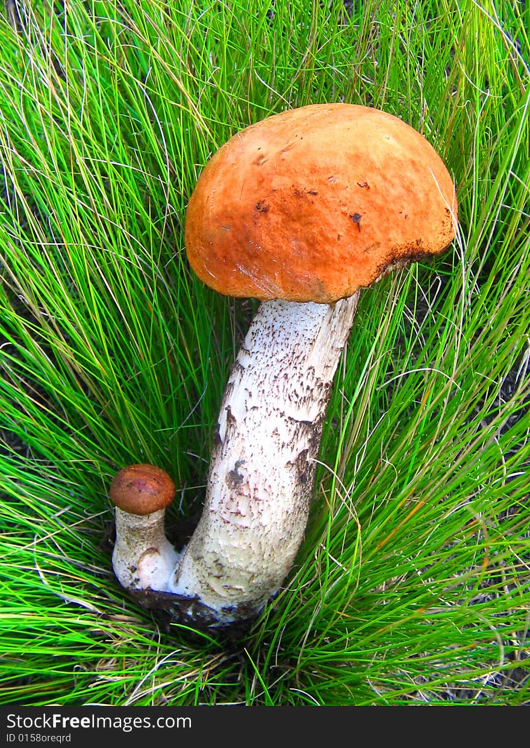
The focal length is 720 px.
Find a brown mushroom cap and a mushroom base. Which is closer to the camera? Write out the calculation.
Brown mushroom cap: at (318, 205), depth ~ 21.4 cm
Mushroom base: at (262, 461), depth ~ 25.1 cm
Depths: 21.4 < 25.1
Closer: brown mushroom cap
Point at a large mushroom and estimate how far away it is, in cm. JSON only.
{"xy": [309, 287], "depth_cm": 21.9}
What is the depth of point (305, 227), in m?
0.215
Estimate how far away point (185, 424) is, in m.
0.312
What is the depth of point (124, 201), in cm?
29.2
